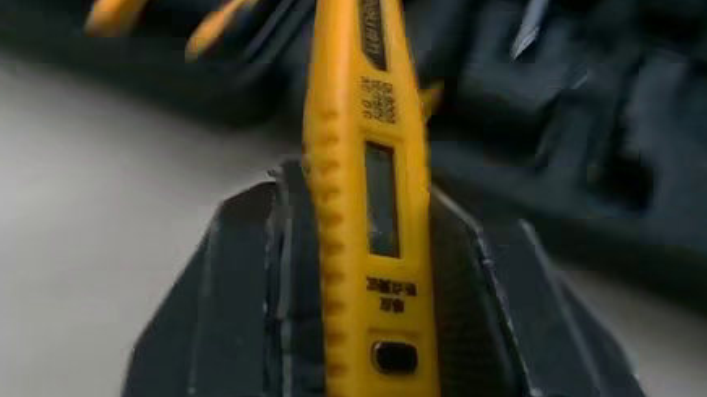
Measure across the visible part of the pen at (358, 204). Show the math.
Real span ≈ 1.6 cm
Opposite edges: (314, 208), (431, 200)
Apparent span = sqrt((431 - 314)^2 + (208 - 200)^2) = 117 px
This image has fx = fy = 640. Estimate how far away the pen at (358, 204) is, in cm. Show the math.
Depth = focal length * real span / apparent span = 640 * 1.6 / 117 = 8.8 cm
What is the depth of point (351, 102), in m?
0.090
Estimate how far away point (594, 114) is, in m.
0.194
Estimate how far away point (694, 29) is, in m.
0.213
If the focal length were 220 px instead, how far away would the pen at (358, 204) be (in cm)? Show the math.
Depth = focal length * real span / apparent span = 220 * 1.6 / 117 = 3.0 cm
